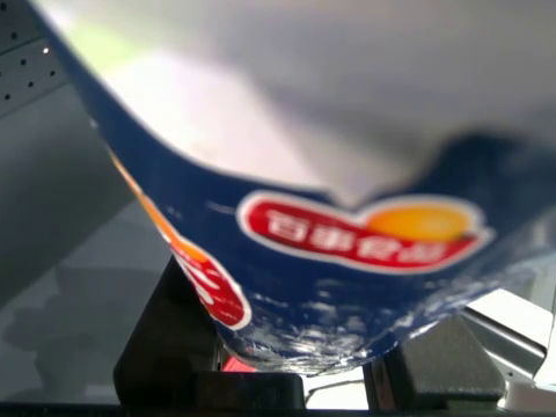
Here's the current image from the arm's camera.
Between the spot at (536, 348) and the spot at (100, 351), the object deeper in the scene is the spot at (536, 348).
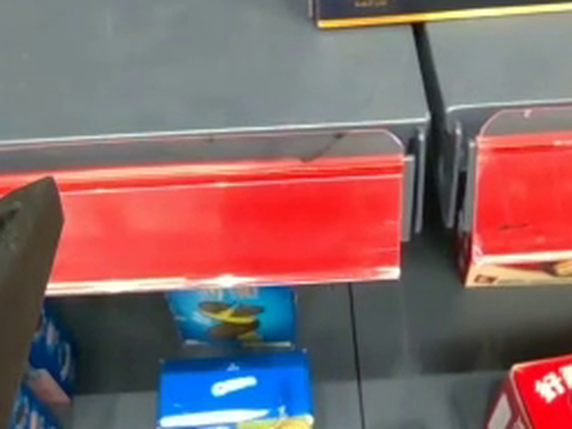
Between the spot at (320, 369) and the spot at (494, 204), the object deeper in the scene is the spot at (320, 369).
